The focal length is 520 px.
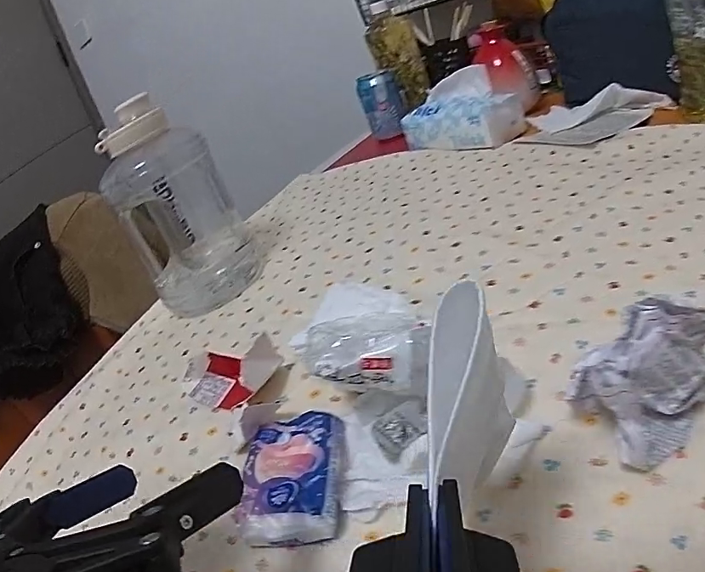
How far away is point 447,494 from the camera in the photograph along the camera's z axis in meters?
0.11

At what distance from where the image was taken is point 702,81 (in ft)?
1.58

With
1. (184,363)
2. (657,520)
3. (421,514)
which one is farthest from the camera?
(184,363)

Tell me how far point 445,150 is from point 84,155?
155.4 centimetres

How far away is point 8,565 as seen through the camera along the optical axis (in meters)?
0.12

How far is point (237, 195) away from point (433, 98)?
40.29 inches

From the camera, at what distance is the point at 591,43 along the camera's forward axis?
59.9cm

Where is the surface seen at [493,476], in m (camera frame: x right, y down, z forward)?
(0.066, 0.090, 0.230)

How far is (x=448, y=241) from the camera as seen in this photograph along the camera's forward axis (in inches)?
17.70

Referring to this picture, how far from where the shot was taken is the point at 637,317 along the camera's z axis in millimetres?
203

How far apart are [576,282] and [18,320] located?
0.76m

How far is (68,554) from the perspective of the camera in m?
0.13

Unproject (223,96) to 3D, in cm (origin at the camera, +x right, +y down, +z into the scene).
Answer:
(-38.0, -54.9, 140.7)

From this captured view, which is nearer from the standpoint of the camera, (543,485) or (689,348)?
(689,348)

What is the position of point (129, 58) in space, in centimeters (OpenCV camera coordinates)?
(-74.4, -76.3, 149.5)

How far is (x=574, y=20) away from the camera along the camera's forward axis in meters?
0.60

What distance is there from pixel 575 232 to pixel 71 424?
0.49m

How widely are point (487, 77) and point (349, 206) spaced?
0.783 feet

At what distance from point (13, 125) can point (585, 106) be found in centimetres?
171.6

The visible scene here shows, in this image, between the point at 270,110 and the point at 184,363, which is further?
the point at 270,110

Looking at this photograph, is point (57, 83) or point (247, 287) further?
point (57, 83)

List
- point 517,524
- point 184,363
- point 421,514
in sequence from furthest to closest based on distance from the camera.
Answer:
point 184,363 → point 517,524 → point 421,514

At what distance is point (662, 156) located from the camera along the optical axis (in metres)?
0.46
